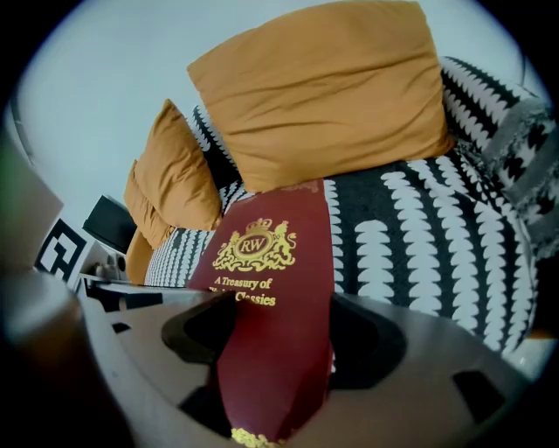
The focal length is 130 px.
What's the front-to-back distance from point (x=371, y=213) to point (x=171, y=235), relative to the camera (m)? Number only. 0.374
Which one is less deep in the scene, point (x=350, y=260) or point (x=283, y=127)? point (x=350, y=260)
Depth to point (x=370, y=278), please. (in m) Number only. 0.137
